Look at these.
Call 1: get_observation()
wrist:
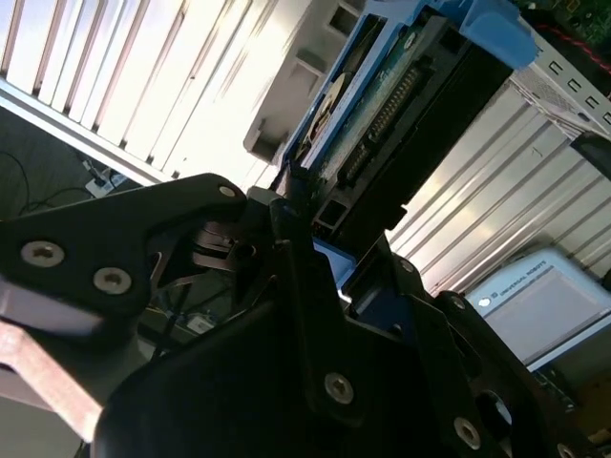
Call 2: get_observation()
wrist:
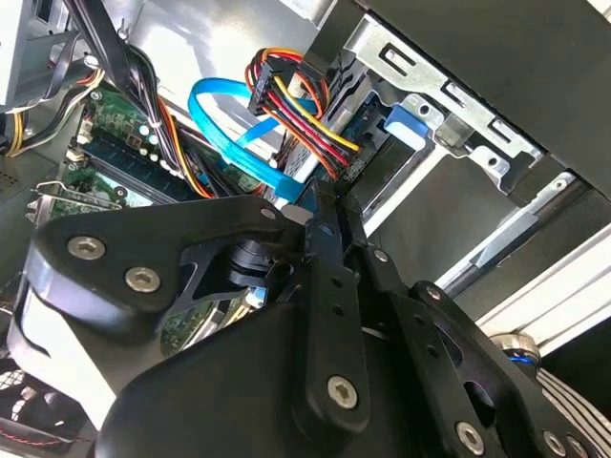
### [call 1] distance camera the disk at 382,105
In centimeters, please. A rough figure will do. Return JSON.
{"estimate_cm": 12}

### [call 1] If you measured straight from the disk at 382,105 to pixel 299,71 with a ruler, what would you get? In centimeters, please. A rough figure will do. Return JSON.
{"estimate_cm": 36}

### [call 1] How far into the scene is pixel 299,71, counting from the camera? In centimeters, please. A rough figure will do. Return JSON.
{"estimate_cm": 44}

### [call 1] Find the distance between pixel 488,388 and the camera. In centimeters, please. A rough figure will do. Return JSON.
{"estimate_cm": 10}

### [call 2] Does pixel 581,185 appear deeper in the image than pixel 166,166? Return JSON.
{"estimate": false}

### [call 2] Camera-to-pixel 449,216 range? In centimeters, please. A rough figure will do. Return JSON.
{"estimate_cm": 22}

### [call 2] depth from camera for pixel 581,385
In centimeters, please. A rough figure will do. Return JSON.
{"estimate_cm": 65}

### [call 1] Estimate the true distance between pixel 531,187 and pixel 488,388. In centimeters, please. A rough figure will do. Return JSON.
{"estimate_cm": 51}

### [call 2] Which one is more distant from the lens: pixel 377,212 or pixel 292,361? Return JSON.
{"estimate": "pixel 377,212"}

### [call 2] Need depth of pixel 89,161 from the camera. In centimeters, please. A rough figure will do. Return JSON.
{"estimate_cm": 31}

